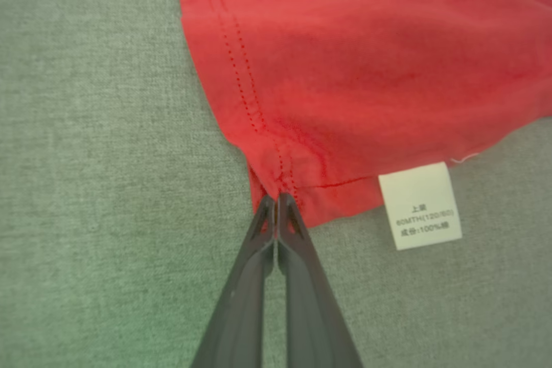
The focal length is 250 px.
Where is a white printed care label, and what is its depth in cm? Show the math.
Location: (417, 188)
Opposite edges: (412, 168), (429, 244)
Span in the image = √((429 − 412)² + (244 − 168)²) = 78 px
Physical span ≈ 3.3 cm
Distance = focal length × physical span / span in the image = 250 × 3.3 / 78 = 10.6 cm
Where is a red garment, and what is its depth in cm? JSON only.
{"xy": [365, 88], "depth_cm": 11.5}
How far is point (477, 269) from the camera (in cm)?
12.2
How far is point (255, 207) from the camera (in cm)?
10.2
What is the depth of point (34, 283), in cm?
8.5
